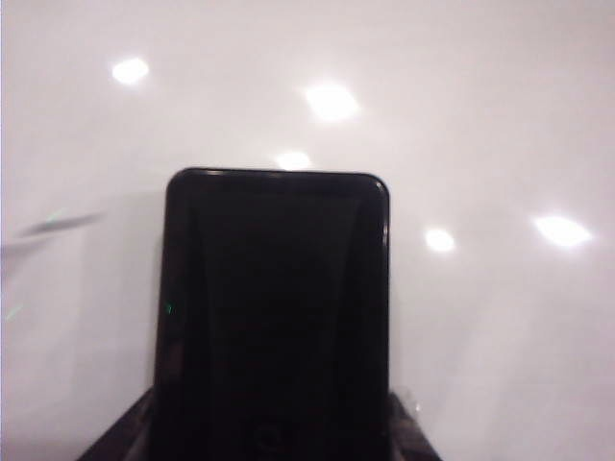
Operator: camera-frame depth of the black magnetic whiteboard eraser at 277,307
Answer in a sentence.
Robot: The camera's distance to the black magnetic whiteboard eraser at 277,307 comes out to 100mm.
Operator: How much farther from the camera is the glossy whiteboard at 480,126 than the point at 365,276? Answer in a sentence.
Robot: The camera's distance to the glossy whiteboard at 480,126 is greater than its distance to the point at 365,276 by 24mm.
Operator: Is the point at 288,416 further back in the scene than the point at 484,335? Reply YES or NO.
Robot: NO
